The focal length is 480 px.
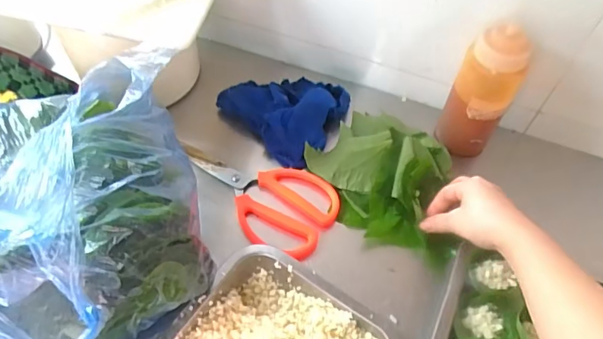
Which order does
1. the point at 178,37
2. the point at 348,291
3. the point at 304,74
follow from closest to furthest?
1. the point at 178,37
2. the point at 348,291
3. the point at 304,74

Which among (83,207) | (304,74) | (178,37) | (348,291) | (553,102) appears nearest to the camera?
(83,207)

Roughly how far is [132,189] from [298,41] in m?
0.354

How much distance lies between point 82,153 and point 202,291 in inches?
6.44

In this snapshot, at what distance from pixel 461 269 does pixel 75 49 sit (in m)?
0.498

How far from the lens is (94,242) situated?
37.2cm

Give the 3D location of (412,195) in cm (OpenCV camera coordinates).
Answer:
(12.2, 2.9, 52.7)

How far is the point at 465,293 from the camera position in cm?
46.6

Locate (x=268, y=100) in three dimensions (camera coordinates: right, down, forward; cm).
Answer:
(-4.2, -8.7, 60.8)

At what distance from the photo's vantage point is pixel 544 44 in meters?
0.529

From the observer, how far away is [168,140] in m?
0.461

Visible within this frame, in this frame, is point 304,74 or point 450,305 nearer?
point 450,305

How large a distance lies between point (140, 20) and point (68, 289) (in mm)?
235

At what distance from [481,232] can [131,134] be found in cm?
33.0

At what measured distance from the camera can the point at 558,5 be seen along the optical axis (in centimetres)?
49.8

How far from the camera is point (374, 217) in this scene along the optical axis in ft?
1.784

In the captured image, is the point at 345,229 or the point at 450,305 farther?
the point at 345,229

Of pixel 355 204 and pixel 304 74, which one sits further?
pixel 304 74

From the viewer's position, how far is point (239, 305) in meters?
0.467

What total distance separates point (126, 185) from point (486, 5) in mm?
437

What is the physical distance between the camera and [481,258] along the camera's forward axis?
0.484 meters

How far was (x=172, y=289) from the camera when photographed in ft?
1.328

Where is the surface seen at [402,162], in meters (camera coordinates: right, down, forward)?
(0.115, -0.008, 0.550)
